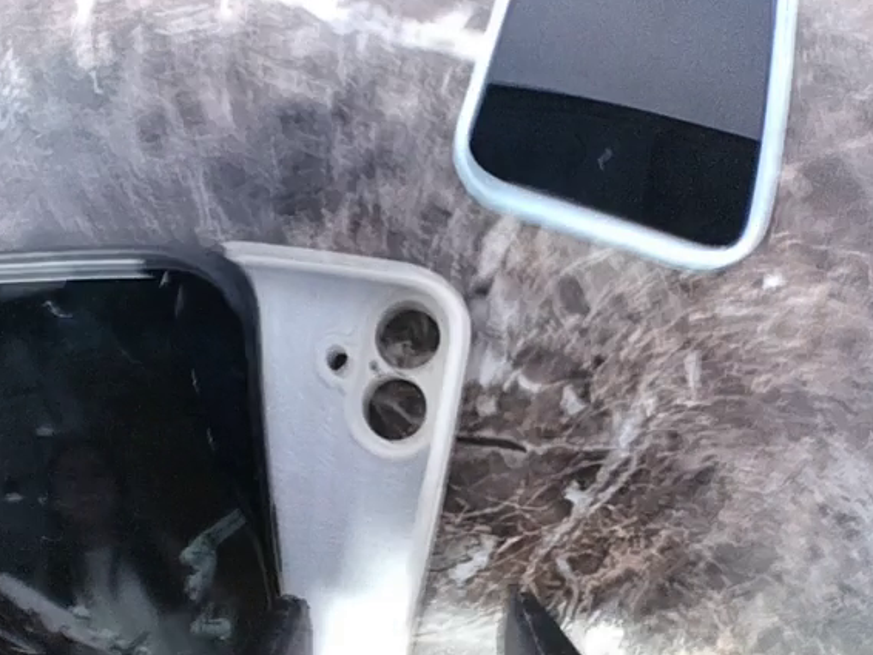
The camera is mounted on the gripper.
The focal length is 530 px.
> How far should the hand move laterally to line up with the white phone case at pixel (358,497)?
left 1.2 centimetres
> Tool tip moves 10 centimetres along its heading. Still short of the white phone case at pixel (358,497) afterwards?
no
